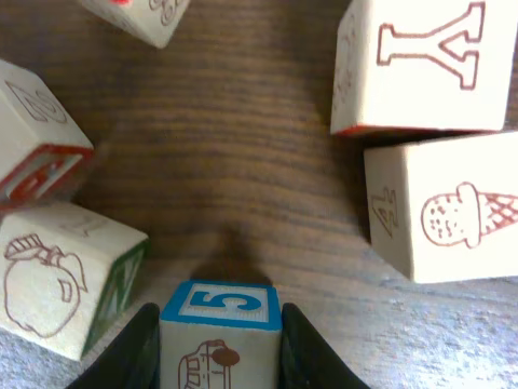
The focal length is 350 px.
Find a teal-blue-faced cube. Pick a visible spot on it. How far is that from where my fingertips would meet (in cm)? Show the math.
Where the fingertips would meet: pixel (216, 322), depth ≈ 9.5 cm
Teal-blue-faced cube: pixel (221, 323), depth ≈ 8.2 cm
Ahead = object depth - fingertip depth = 8.2 - 9.5 = -1.3 cm
Right of the fingertips ≈ 0.1 cm
Down from the fingertips ≈ -0.4 cm
Total distance = sqrt(ahead^2 + right^2 + down^2) = sqrt((-1.3)^2 + 0.1^2 + (-0.4)^2) = 1.4 cm
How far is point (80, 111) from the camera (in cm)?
11.4
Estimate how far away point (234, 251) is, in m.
0.11
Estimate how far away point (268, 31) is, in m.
0.10
